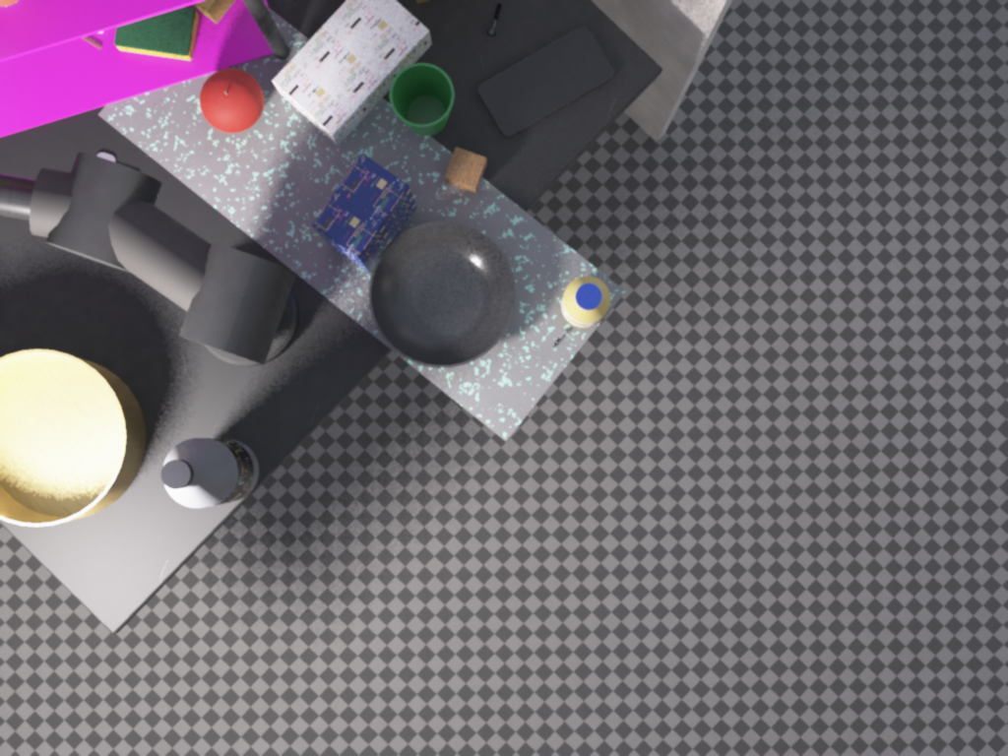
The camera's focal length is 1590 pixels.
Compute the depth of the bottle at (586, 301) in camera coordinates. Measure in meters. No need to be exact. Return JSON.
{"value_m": 1.8}
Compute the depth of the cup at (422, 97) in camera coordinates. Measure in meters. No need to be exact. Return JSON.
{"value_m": 1.9}
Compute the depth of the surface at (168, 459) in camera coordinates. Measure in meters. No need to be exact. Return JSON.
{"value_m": 1.7}
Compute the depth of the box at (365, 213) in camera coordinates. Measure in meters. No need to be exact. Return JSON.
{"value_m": 1.8}
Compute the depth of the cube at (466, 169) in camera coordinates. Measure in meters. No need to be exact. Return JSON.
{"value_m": 1.9}
